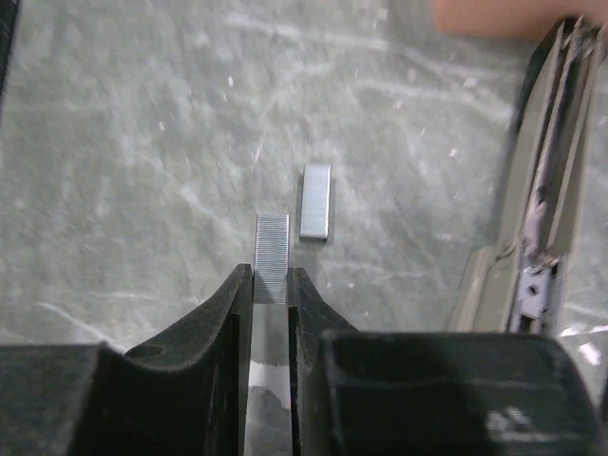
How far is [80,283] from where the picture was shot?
6.69 inches

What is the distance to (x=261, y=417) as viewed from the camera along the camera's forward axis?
155 millimetres

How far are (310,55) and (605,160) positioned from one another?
0.163 meters

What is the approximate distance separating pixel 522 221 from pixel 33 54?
0.257 metres

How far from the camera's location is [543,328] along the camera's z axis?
150mm

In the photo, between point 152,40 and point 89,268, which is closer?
point 89,268

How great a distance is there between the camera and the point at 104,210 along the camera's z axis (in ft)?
0.603

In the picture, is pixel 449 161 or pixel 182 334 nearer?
pixel 182 334

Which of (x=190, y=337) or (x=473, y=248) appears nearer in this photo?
(x=190, y=337)

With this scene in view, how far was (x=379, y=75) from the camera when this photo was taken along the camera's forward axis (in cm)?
22.6

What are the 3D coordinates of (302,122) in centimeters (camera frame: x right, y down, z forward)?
(-0.1, -5.4, 21.0)

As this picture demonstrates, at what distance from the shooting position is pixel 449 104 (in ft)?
0.724

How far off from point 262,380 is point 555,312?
112mm

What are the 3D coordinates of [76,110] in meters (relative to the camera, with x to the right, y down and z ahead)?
(-0.116, -0.060, 0.204)

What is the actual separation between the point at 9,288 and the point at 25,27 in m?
0.154

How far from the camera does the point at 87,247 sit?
0.579 feet

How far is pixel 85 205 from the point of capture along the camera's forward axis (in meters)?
0.184
